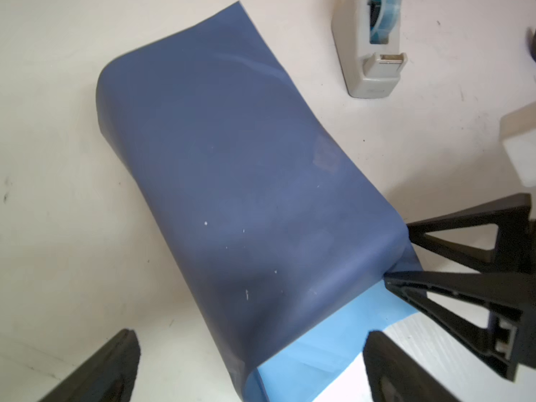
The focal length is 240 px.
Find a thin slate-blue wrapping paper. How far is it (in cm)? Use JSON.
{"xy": [286, 237], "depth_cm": 14.9}
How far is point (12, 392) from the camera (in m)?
0.182
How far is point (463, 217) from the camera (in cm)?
19.2
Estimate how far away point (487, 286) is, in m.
0.140
